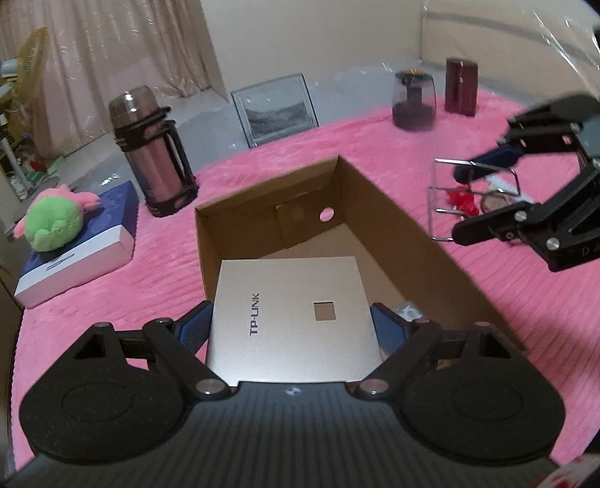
The estimated depth of the flat gold TP-LINK plate located at (293,312) from the camera is 0.142 m.
The distance from the camera to the cardboard box located at (394,240) is 0.311 m.
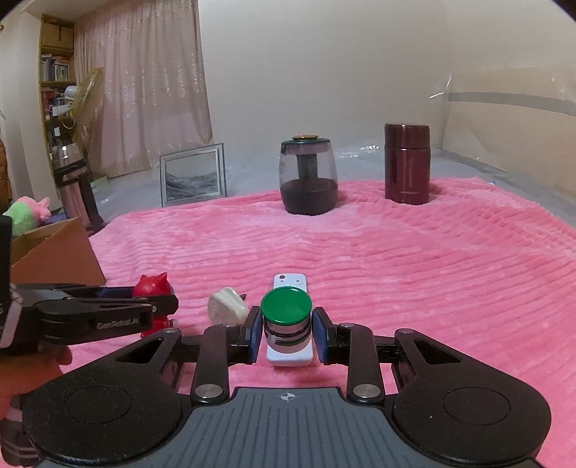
The estimated depth of the green-capped jar located at (286,317) from the camera is 0.128 m.
The distance from the camera to the spot at (231,85) is 1.094 m.
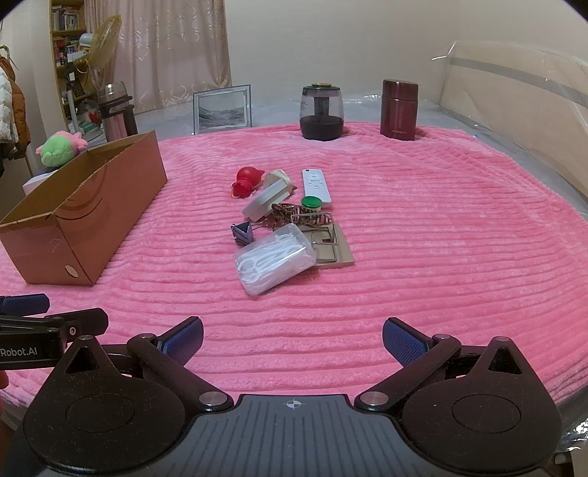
The estimated depth of the spot at (232,189) from the camera is 0.501 m.
The distance from the camera to the pink blanket located at (423,228) is 0.382 m.
